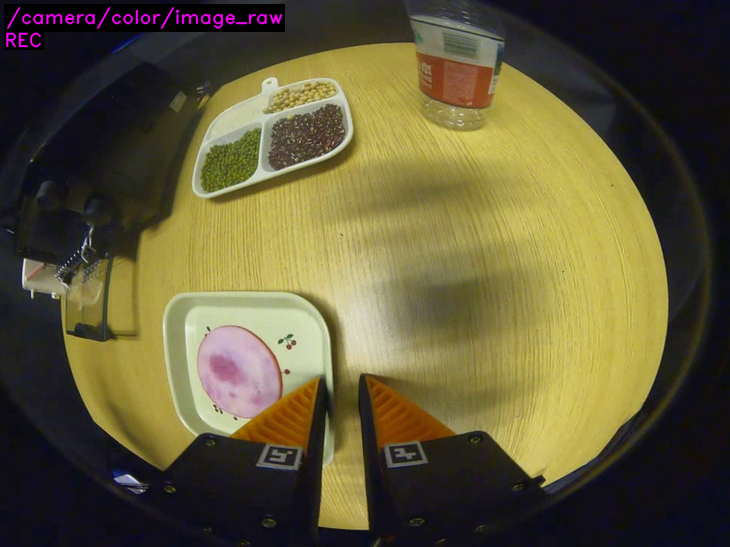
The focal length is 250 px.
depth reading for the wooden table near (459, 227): 6 inches
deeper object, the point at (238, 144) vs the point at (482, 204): the point at (238, 144)
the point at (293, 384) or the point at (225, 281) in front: the point at (293, 384)
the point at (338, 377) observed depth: 5 inches
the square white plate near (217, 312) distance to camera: 6 inches
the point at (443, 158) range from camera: 6 inches
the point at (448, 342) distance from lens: 5 inches
